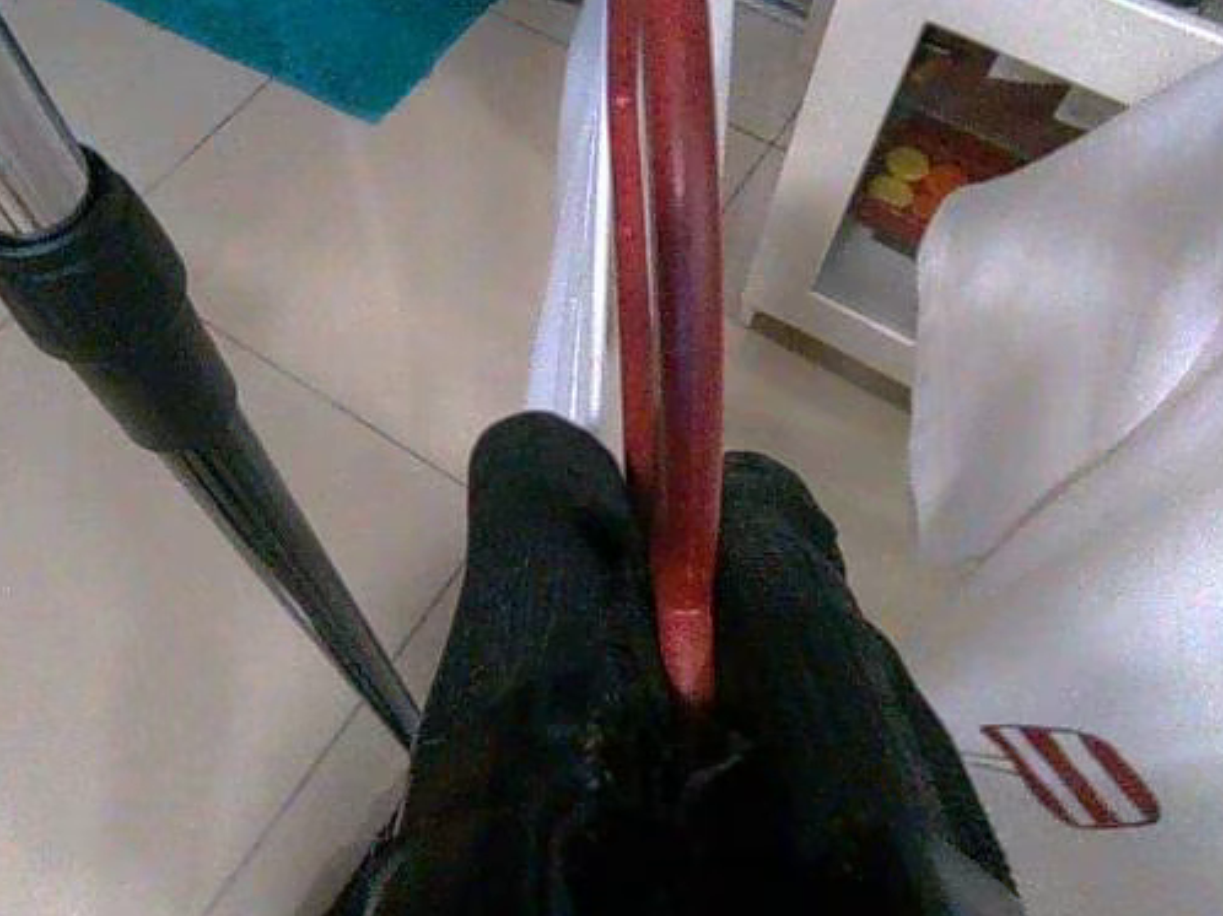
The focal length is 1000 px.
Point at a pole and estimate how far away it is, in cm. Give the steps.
Position in the image: (67, 244)
Edge pixels: (27, 330), (165, 236)
Apparent size = √((165 - 27)² + (330 - 236)²) = 167 px
Actual size ≈ 2.9 cm
Distance = focal length · actual size / apparent size = 1000 · 2.9 / 167 = 17.4 cm
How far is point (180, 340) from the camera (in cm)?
19.4
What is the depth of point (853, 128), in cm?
69.8
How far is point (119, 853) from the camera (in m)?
0.779
